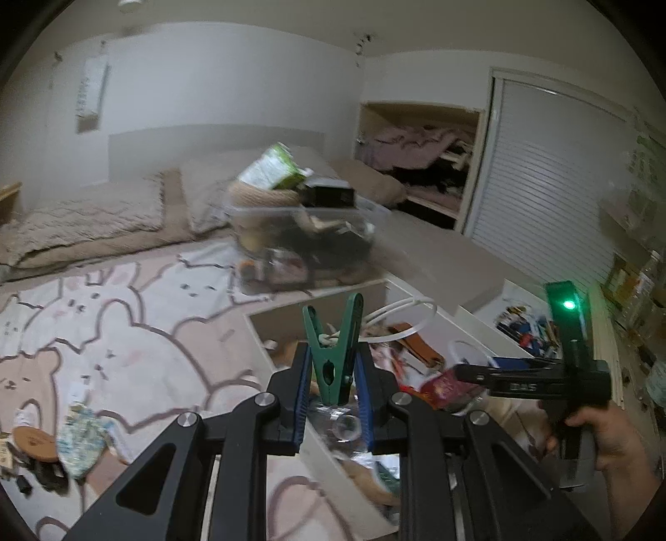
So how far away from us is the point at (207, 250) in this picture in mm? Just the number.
665
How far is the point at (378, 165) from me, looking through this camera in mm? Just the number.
1321
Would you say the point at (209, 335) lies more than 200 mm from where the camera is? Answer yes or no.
yes
